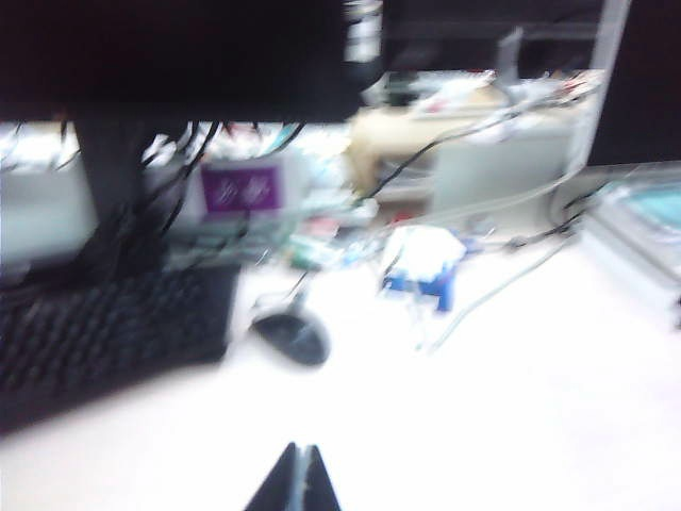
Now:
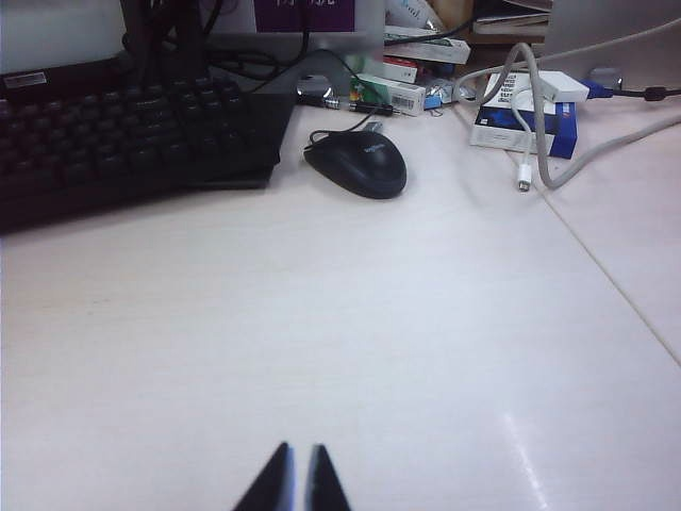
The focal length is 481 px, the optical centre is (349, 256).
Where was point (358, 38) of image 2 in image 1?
[289, 211]
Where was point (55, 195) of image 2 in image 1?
[60, 397]
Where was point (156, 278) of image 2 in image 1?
[145, 462]
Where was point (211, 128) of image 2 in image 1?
[177, 319]
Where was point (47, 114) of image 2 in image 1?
[44, 318]
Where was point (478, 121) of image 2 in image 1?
[384, 285]
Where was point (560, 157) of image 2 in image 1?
[444, 310]
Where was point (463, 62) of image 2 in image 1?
[374, 216]
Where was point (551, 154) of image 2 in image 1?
[438, 309]
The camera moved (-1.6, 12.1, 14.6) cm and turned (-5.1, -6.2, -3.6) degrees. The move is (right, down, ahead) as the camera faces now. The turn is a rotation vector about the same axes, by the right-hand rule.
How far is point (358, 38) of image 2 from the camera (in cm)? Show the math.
Same point in image 1: (289, 211)
Lens distortion: small
With the camera's turn undone = (289, 211) rotated by (5.1, 6.2, 3.6) degrees = (345, 166)
Shift in y = 166 − 38 = 128 px
Pixels from centre = 166 − 256 = -90 px
Depth = (focal length × move down − pixels from centre × move ahead) / shift = (481 × 12.1 − (-90) × 14.6) / 128 = (5820.1 − (-1314)) / 128 = 7134.1 / 128 = 55.7 cm
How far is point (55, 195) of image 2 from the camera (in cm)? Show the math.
Same point in image 1: (60, 397)
Lens distortion: small
With the camera's turn undone = (60, 397) rotated by (5.1, 6.2, 3.6) degrees = (125, 330)
Shift in y = 330 − 195 = 135 px
Pixels from centre = 330 − 256 = 74 px
Depth = (focal length × move down − pixels from centre × move ahead) / shift = (481 × 12.1 − 74 × 14.6) / 135 = (5820.1 − 1080.4) / 135 = 4739.7 / 135 = 35.1 cm
